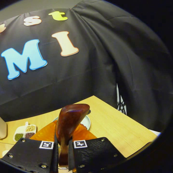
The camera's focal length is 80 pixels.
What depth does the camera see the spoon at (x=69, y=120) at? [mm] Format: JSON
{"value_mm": 66}
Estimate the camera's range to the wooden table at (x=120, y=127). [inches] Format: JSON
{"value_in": 11}
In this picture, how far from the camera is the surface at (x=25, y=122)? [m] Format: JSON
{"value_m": 0.34}
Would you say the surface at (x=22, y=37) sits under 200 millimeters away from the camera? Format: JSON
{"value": false}
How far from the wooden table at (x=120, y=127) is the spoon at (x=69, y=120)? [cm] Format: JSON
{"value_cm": 31}
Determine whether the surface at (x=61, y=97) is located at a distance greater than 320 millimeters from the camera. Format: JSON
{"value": true}
